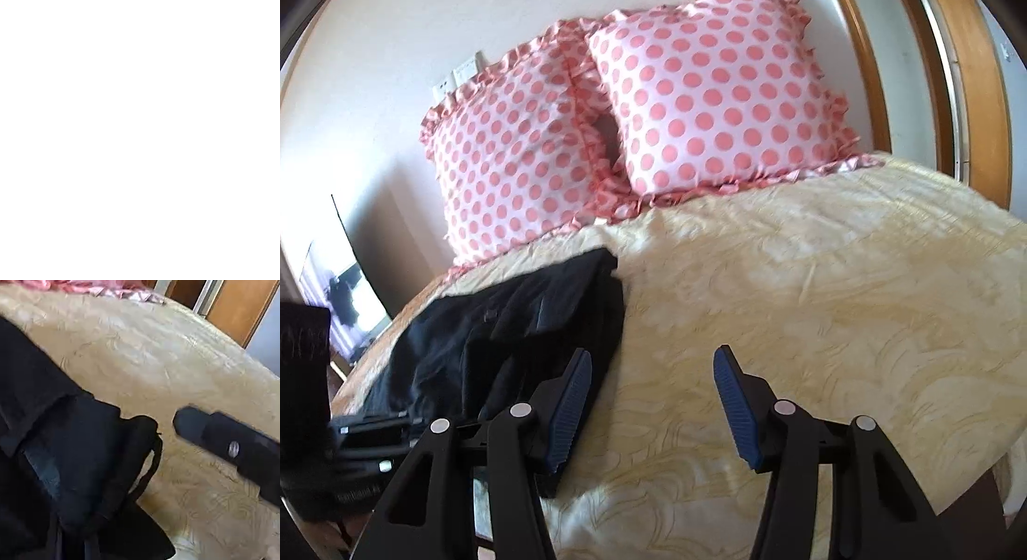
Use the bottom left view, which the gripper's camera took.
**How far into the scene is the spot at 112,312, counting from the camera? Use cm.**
I'd estimate 45.5 centimetres.

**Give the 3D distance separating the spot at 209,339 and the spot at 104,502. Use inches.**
I get 19.8 inches.

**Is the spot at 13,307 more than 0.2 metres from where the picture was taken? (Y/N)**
Y

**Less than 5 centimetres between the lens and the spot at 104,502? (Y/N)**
N

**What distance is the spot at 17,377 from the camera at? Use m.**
Somewhere near 0.166 metres.

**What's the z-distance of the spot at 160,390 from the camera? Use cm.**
Maybe 30.9 centimetres.

